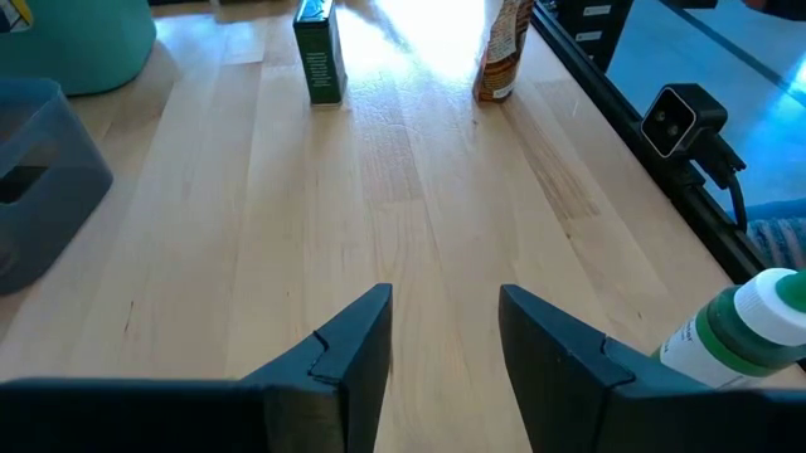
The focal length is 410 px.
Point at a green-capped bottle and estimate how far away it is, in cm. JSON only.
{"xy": [737, 344], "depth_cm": 16.6}
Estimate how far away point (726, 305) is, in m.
0.171
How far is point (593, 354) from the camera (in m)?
0.067
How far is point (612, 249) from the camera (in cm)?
28.7
